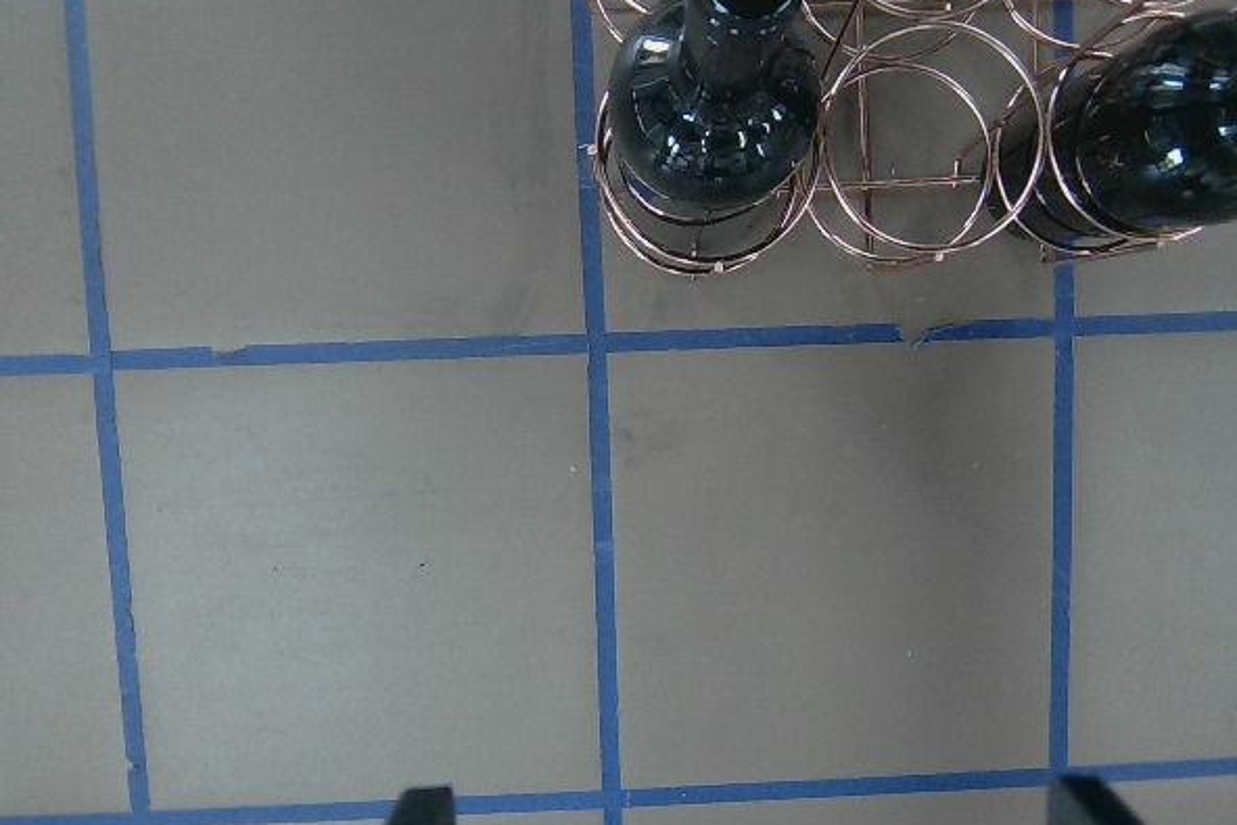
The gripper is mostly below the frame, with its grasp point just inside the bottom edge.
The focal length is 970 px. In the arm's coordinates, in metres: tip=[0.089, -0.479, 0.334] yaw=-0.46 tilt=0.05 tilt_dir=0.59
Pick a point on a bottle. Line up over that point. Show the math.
Bottle: pixel (713, 80)
Going straight down, the gripper lands at: (683, 526)
Offset right in the picture ~ 0.004 m
Offset up in the picture ~ 0.157 m
Picture right, in the arm's axes = (cos(yaw), sin(yaw)) = (cos(-0.46), sin(-0.46)) = (0.896, -0.444)
Picture up, in the arm's axes = (-sin(yaw), cos(yaw)) = (0.444, 0.896)
Move = offset right * picture right + offset up * picture up = 0.004 * (0.896, -0.444) + 0.157 * (0.444, 0.896) = (0.073, 0.139) m
Target = tip + move = (0.089, -0.479) + (0.073, 0.139) = (0.162, -0.340) m
Distance to move = sqrt(0.073**2 + 0.139**2) = 0.157 m
Already lined up (within 0.02 m)? 0.157 >= 0.02, so no
